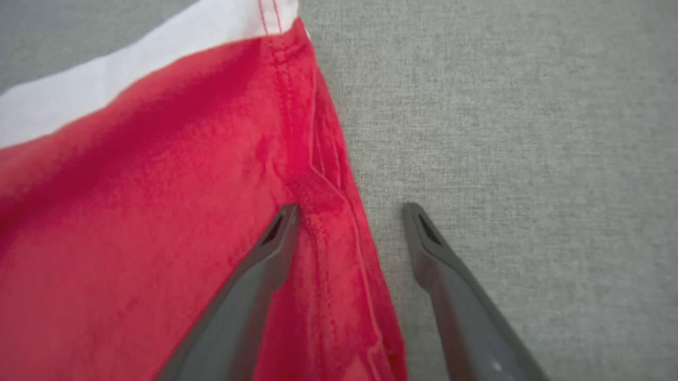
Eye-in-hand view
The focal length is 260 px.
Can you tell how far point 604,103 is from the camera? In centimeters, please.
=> 10.0 centimeters or so.
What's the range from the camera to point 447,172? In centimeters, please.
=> Approximately 9.6 centimeters.
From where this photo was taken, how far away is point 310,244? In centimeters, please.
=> I'd say 9.4 centimeters.
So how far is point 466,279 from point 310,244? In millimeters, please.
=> Looks like 51 millimeters.
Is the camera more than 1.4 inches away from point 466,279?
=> yes
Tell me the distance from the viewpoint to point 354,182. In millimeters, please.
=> Its depth is about 97 millimeters.
